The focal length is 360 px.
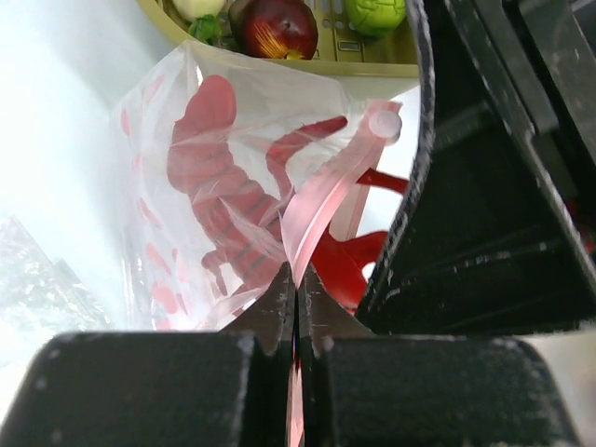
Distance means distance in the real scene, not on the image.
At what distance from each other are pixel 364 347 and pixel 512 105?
100mm

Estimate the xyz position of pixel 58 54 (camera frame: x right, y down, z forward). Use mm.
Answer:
(-226, -152, 347)

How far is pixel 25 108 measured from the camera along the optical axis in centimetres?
33.9

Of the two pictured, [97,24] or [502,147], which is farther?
[97,24]

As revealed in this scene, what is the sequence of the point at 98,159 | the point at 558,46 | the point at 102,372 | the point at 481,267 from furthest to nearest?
the point at 98,159 → the point at 481,267 → the point at 558,46 → the point at 102,372

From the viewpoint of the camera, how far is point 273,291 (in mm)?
111

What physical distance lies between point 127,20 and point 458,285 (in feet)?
1.281

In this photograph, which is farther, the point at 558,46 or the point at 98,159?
the point at 98,159

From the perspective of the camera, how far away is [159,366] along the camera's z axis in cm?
3.3

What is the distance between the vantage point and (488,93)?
0.350 ft

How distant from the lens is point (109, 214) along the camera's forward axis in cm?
35.4

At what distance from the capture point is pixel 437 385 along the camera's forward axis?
0.105 ft

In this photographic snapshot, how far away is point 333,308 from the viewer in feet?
0.314

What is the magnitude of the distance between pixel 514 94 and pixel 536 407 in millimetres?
99

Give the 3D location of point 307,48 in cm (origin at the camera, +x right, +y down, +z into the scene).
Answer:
(0.9, -15.0, 32.9)

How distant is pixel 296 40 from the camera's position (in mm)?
321

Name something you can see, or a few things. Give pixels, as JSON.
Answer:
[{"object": "crinkly clear plastic bag", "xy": [154, 130]}]

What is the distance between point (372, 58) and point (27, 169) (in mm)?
361
